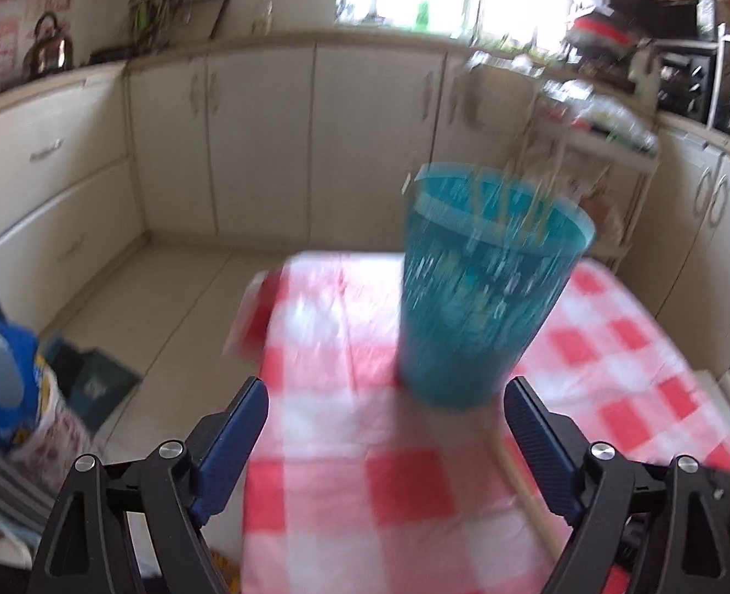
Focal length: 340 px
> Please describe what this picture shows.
A two-fingered gripper faces a turquoise perforated container holding thin sticks on a table with a red and white checked covering, in a kitchen with pale cabinets.
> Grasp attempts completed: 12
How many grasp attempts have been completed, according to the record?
According to the record, 12 grasp attempts have been completed.
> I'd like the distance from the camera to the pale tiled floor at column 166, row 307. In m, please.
Somewhere near 0.959 meters.
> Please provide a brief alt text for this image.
A robotic gripper approaches a turquoise container on a checked tablecloth in a kitchen.
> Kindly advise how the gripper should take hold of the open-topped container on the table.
Grasp its rim gently, keeping it upright.
